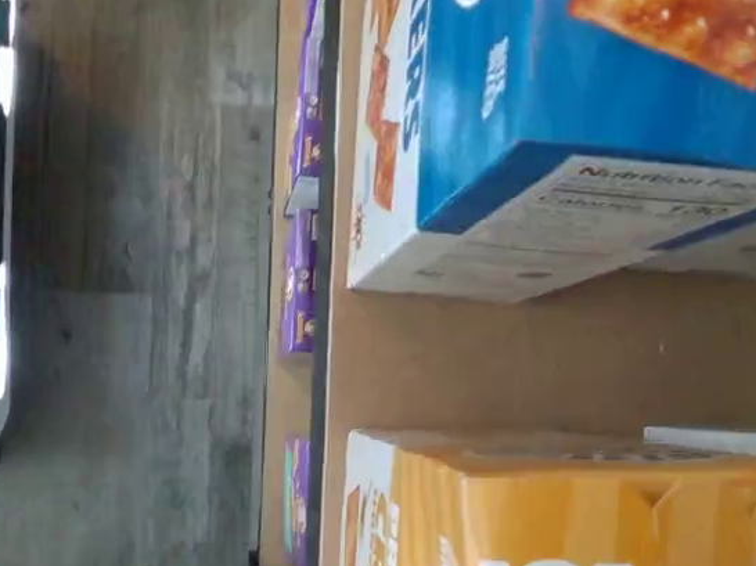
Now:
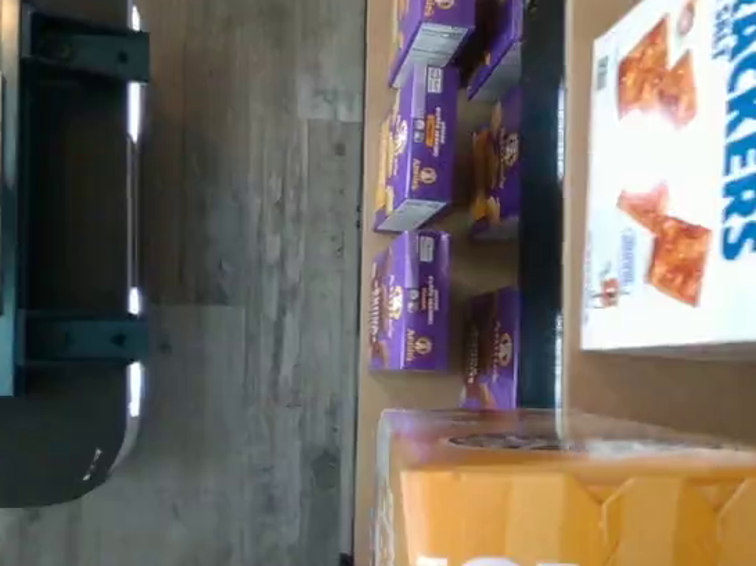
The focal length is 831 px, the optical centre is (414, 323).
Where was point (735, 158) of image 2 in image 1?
[414, 36]
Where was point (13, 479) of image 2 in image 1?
out of view
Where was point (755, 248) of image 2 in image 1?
[416, 130]
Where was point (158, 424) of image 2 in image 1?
[57, 415]
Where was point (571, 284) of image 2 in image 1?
[339, 218]
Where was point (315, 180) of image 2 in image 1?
[228, 165]
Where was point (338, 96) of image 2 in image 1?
[252, 81]
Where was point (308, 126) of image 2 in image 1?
[221, 111]
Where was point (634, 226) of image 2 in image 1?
[370, 140]
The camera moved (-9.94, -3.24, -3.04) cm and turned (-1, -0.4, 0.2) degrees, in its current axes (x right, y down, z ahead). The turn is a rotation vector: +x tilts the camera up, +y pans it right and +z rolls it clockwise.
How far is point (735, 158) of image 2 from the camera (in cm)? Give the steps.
Same point in image 1: (414, 36)
Lens distortion: small
Without the rotation = (414, 36) rotated by (1, 0.4, -0.2) degrees = (419, 20)
Shift in x = 419 − 735 = -316 px
Pixels from centre = 419 − 414 = 5 px
Depth = (focal length × move right − pixels from centre × move ahead) ÷ shift = (831 × (-9.94) − 5 × (-3.04)) ÷ (-316) = (-8260.14 − (-15.2)) ÷ (-316) = -8244.94 ÷ (-316) = 26.1 cm
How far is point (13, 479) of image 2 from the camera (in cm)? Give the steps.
Same point in image 1: out of view, so can't triangulate
Depth ≈ 68.0 cm
